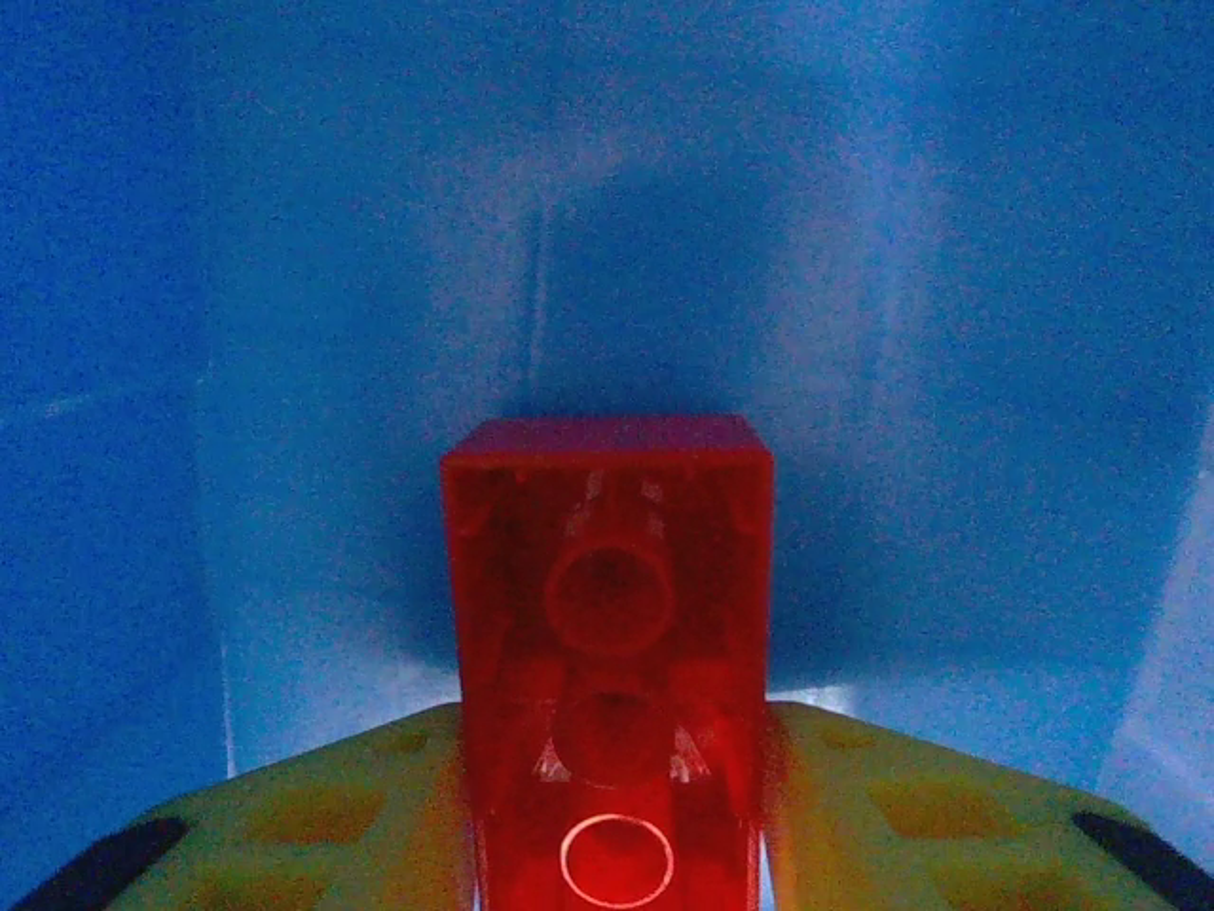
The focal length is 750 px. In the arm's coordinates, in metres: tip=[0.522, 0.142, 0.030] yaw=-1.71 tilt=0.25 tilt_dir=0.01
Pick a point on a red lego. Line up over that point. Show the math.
Red lego: pixel (607, 627)
Where the gripper would land: (620, 739)
Gap right in the image ≈ -0.001 m
Gap up in the image ≈ 0.019 m
Image right, in the arm's axes = (cos(yaw), sin(yaw)) = (cos(-1.71), sin(-1.71)) = (-0.139, -0.990)
Image up, in the arm's axes = (-sin(yaw), cos(yaw)) = (0.990, -0.139)
Move = gap right · image right + gap up · image up = -0.001 · (-0.139, -0.990) + 0.019 · (0.990, -0.139) = (0.019, -0.002) m
Target = tip + move = (0.522, 0.142) + (0.019, -0.002) = (0.541, 0.140) m
Length of the move = √(0.019² + (-0.002)²) = 0.019 m
Lined up already (within 0.02 m)? 0.019 < 0.02, so yes
